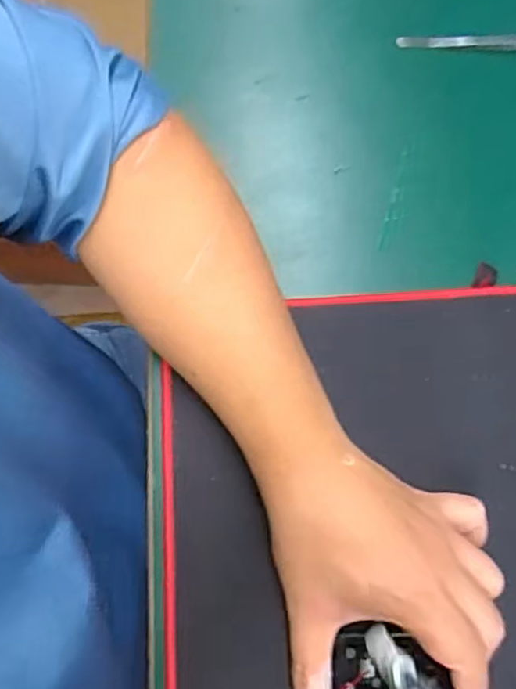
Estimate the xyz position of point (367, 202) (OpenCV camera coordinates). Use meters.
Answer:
(0.076, -0.099, 0.426)

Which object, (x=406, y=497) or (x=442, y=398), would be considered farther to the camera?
(x=442, y=398)

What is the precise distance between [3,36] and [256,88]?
203 millimetres

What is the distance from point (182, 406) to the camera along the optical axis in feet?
1.28

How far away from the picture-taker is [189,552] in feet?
1.30

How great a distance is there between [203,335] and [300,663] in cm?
17.5

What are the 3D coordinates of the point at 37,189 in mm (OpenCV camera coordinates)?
(-114, -81, 329)

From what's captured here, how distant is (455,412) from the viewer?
1.310ft

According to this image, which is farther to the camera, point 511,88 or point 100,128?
point 511,88

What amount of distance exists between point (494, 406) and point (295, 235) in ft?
0.57

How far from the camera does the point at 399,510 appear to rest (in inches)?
13.69

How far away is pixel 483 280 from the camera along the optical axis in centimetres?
41.1

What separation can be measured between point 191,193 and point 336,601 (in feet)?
0.75

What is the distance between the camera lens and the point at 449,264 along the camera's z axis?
0.41 meters

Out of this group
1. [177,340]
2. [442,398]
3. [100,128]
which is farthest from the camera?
[442,398]

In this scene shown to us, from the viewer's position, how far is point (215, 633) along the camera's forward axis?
1.251 feet

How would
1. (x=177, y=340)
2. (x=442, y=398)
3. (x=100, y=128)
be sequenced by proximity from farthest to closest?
(x=442, y=398), (x=177, y=340), (x=100, y=128)

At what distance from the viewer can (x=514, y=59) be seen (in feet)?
1.46

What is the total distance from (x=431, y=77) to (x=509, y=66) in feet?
0.20

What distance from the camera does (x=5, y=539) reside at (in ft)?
0.97

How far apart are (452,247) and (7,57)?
0.938 feet

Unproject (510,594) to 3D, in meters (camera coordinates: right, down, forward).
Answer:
(0.146, 0.143, 0.367)

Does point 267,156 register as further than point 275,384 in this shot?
Yes
